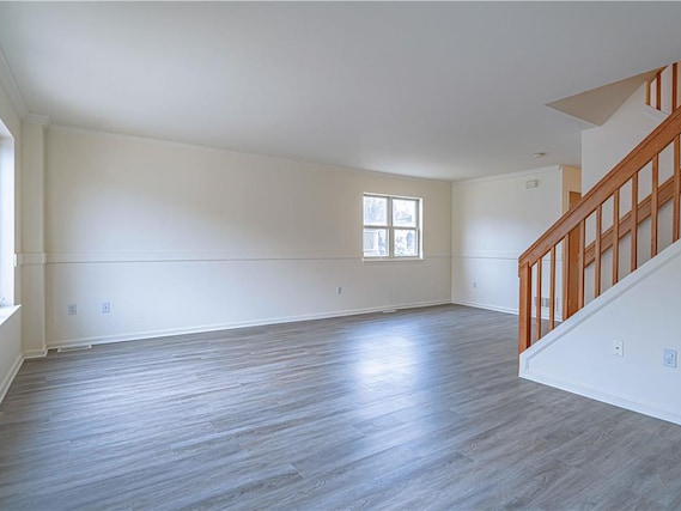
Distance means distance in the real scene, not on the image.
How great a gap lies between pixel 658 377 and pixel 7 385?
4.63m

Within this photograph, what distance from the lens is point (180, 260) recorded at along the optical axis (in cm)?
505

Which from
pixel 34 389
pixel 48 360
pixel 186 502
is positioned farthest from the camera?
pixel 48 360

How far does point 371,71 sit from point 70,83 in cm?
229

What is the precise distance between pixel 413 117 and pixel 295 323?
10.6ft

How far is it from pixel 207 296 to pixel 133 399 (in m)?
2.32

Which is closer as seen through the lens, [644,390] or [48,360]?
[644,390]

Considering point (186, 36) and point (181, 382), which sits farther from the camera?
point (181, 382)

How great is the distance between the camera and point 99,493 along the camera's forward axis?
6.09ft

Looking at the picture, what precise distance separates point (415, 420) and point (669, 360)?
1.65 m

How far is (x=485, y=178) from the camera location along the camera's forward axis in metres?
7.05

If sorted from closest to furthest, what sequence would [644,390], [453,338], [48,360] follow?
[644,390] < [48,360] < [453,338]

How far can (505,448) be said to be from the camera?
219cm

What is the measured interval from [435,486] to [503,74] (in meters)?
2.68

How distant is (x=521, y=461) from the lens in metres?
2.05

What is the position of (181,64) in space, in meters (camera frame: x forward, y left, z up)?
(2.79, 1.07, 1.29)

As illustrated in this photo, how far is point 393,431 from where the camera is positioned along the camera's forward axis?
2.41 meters

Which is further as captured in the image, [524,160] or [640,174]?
[524,160]

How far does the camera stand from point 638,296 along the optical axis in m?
2.67

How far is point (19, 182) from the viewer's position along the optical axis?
12.8 ft

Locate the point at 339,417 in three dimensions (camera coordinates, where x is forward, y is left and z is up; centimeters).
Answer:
(264, 1, -104)

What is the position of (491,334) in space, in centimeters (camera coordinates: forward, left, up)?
(498, -186, -97)

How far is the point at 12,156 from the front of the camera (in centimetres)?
363
